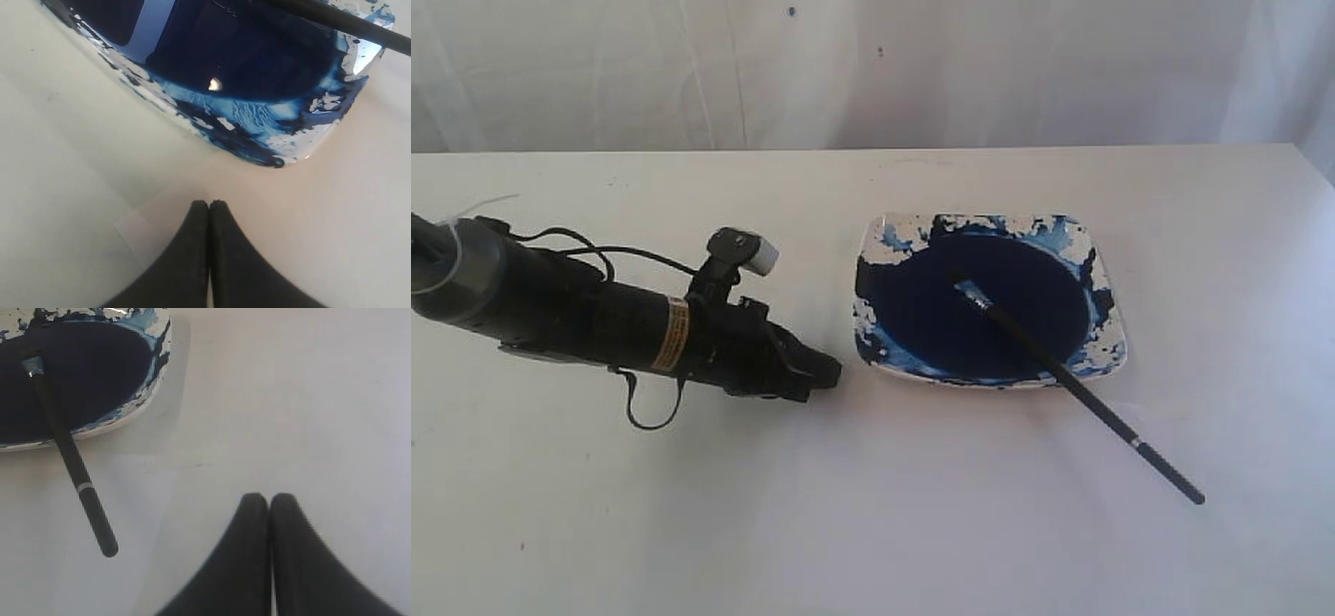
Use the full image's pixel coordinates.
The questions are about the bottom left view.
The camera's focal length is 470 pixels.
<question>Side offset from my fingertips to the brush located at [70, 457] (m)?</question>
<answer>Looks like 0.124 m to the left.</answer>
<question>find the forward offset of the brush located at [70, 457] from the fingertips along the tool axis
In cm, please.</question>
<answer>About 18.3 cm along the axis.</answer>
